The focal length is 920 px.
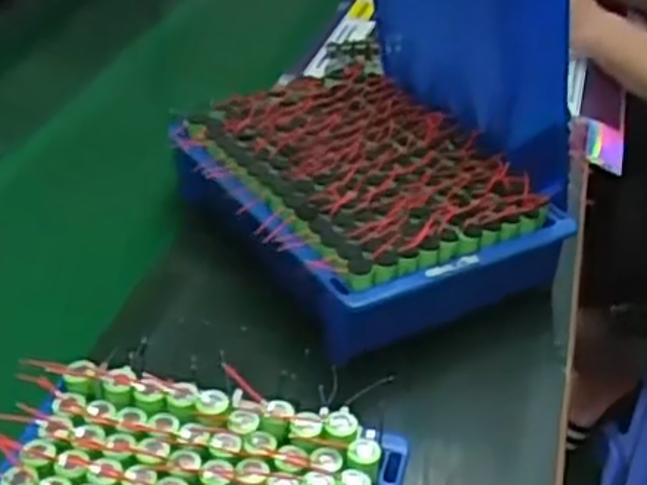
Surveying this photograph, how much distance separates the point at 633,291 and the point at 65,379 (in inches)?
32.71

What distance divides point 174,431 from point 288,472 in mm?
69

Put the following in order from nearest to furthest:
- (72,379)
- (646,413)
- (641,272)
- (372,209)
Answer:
(72,379) < (372,209) < (641,272) < (646,413)

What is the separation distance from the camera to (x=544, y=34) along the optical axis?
2.268 ft

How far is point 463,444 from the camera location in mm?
616

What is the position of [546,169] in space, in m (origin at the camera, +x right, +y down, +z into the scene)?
(0.192, -0.063, 0.794)

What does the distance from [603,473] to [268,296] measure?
91.4cm

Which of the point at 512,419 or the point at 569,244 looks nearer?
the point at 512,419

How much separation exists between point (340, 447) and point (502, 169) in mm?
303

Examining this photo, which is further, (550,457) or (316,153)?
(316,153)

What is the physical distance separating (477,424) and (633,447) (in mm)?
870

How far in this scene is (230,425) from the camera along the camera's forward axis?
500mm

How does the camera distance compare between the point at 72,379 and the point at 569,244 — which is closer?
the point at 72,379

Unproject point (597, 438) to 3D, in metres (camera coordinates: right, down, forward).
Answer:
(0.427, 0.306, 1.434)

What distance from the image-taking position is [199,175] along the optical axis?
766mm

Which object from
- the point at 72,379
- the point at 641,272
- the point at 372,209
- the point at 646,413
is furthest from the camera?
the point at 646,413

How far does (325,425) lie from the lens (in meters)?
0.494

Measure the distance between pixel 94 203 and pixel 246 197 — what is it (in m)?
0.647

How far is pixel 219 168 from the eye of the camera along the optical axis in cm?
74.4

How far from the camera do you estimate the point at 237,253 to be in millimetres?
786

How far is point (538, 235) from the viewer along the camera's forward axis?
27.26 inches

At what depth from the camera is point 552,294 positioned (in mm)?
715

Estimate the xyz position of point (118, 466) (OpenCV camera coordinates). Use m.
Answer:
(-0.106, 0.116, 0.477)
